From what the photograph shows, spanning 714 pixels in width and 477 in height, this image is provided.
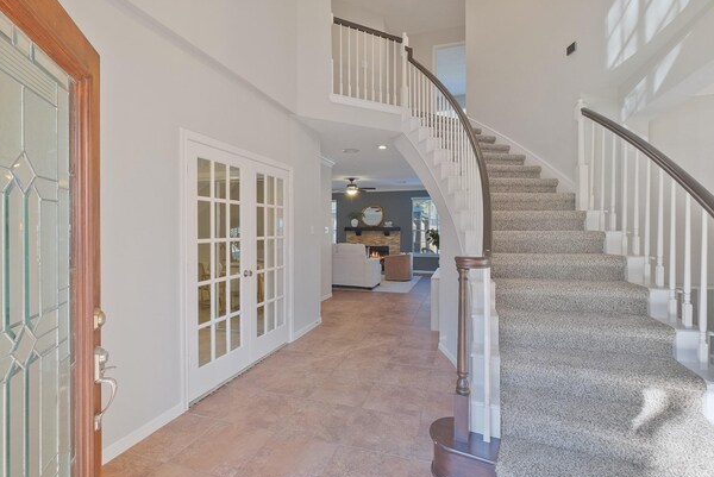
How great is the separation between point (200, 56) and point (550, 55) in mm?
4032

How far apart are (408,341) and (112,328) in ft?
9.76

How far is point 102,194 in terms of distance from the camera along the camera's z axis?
1993 mm

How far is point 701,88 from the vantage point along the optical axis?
2.62 metres

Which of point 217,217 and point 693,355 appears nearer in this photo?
point 693,355

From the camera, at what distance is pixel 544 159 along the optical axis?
13.9 ft

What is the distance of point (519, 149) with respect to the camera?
469 cm

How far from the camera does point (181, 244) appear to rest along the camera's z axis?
2574 millimetres

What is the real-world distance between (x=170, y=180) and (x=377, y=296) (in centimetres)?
492

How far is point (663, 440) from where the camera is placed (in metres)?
1.62

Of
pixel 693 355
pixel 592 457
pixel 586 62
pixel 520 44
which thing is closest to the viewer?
pixel 592 457

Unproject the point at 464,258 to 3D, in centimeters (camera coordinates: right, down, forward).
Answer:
(57, 11, 179)

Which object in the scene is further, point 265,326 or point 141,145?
point 265,326

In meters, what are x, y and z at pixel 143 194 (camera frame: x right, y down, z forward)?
(-1.40, -0.29, 2.26)

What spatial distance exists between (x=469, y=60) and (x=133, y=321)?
586 cm

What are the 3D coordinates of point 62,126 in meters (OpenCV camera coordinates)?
(-0.89, -0.34, 1.05)

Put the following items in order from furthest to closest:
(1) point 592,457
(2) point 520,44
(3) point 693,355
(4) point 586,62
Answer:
(2) point 520,44, (4) point 586,62, (3) point 693,355, (1) point 592,457

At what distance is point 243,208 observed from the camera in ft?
10.7

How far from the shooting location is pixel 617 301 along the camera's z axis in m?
2.32

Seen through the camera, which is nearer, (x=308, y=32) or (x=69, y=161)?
(x=69, y=161)

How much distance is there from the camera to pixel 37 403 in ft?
3.09

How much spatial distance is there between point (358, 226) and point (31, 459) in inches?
425

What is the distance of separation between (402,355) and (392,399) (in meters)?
0.96
